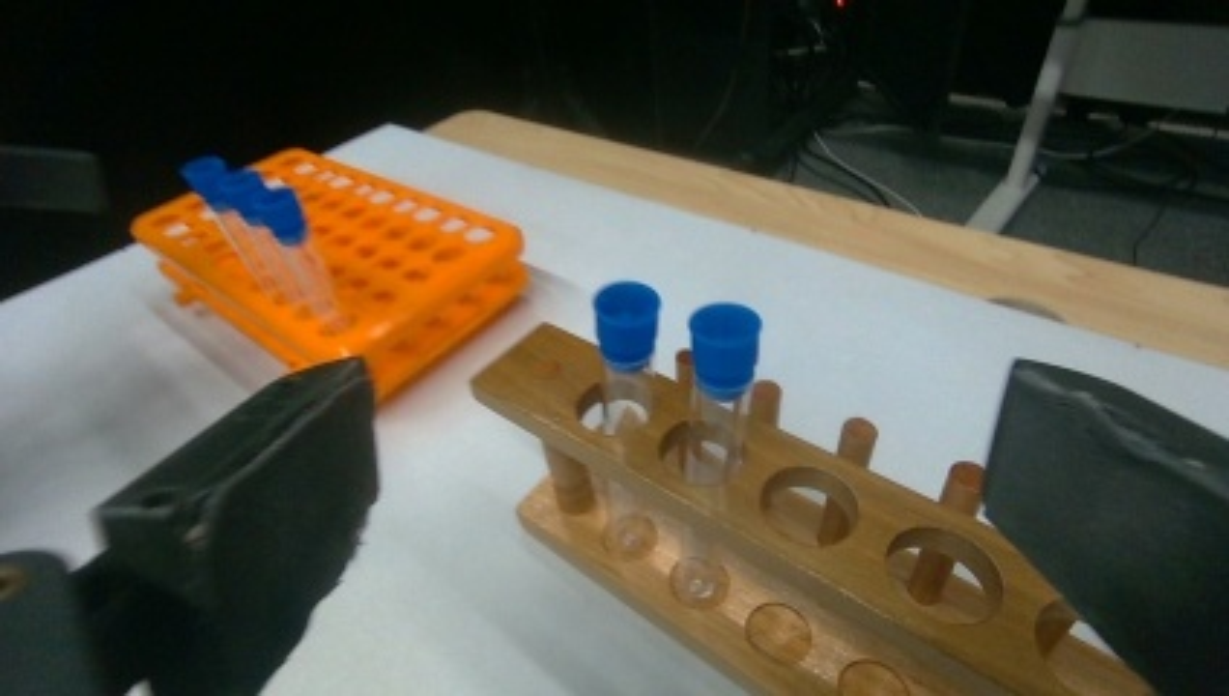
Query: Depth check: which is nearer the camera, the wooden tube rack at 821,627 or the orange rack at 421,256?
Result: wooden tube rack
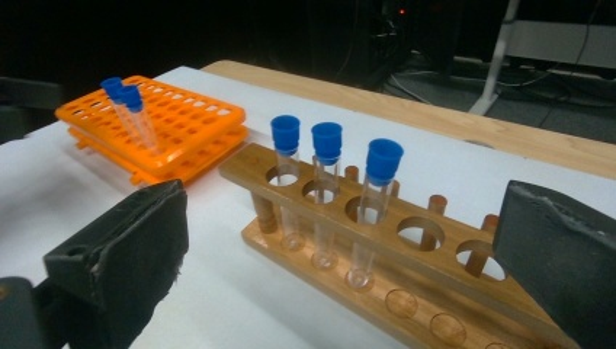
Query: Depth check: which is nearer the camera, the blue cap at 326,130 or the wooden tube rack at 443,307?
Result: blue cap
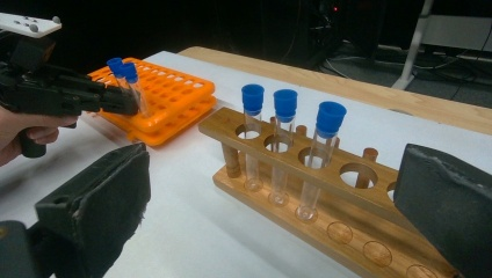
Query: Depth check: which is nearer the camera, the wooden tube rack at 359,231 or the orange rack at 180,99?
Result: wooden tube rack
